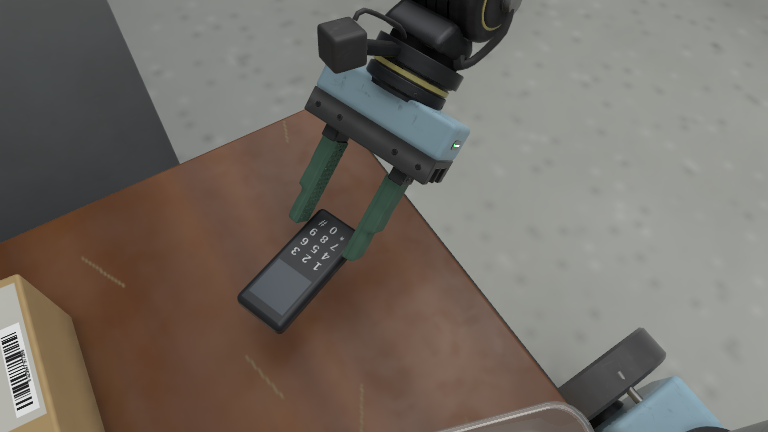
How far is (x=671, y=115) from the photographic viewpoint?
1789 mm

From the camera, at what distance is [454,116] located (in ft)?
5.696

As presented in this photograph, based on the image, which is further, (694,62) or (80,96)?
(694,62)

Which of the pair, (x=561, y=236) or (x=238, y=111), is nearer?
(x=561, y=236)

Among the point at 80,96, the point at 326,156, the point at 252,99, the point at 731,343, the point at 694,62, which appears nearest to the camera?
the point at 326,156

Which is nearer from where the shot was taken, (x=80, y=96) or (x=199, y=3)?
(x=80, y=96)

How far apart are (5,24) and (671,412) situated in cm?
108.9

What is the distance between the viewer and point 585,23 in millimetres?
1997

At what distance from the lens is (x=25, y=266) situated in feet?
1.631

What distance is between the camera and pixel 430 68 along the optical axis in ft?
1.224

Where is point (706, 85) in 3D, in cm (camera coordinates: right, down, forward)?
(109.3, -44.2, 186.8)

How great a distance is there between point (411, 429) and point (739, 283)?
4.603 ft

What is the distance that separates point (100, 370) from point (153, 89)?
146.0 centimetres

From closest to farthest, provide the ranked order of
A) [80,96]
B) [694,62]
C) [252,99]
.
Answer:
[80,96]
[252,99]
[694,62]

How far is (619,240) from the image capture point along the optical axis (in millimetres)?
1536

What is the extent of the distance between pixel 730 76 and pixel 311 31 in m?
1.451

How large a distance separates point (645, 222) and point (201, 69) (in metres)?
1.438

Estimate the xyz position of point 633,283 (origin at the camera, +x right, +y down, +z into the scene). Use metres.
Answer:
(0.666, 0.180, 1.470)

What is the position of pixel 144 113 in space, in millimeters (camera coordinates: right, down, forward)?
(-326, -139, 750)

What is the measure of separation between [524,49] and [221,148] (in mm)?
1571

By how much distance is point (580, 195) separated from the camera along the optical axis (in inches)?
63.27

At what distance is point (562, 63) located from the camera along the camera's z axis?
74.20 inches

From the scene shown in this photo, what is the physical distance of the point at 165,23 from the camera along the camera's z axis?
1.880 metres
